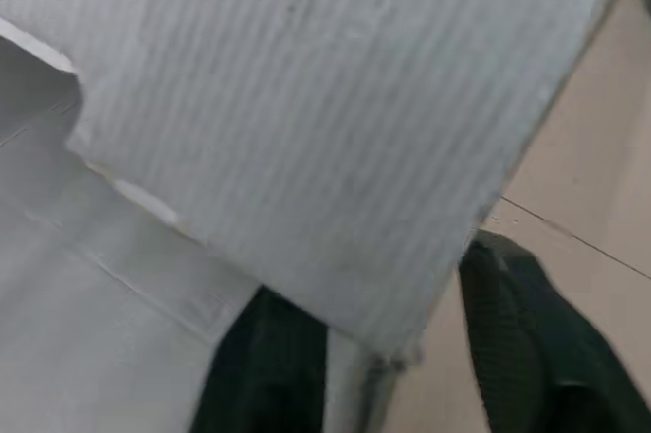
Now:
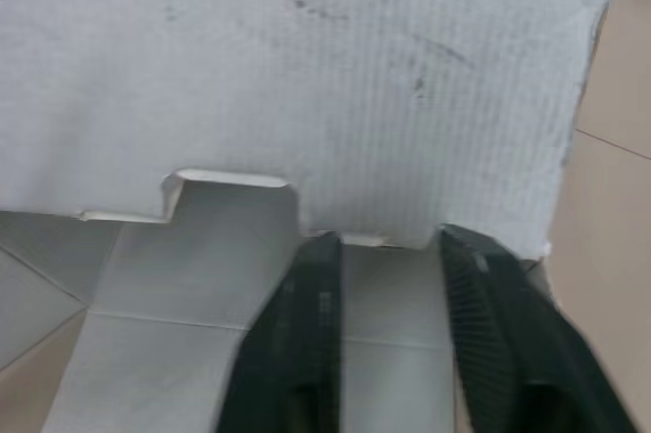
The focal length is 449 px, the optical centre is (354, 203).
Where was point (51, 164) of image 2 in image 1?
out of view
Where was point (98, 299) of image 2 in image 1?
out of view
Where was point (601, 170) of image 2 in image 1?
out of view
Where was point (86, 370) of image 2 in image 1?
out of view
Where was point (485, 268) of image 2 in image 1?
on the gripper
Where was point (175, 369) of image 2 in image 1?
out of view
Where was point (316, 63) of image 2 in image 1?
out of view
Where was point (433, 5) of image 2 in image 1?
out of view
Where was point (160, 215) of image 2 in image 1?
out of view
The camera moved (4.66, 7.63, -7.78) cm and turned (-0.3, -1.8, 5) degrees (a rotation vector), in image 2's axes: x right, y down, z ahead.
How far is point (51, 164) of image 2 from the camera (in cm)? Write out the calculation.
Same point in image 1: out of view, so can't triangulate
Depth ≈ 9.4 cm
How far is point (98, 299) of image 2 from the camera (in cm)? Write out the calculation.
Same point in image 1: out of view, so can't triangulate
Depth ≈ 17.3 cm
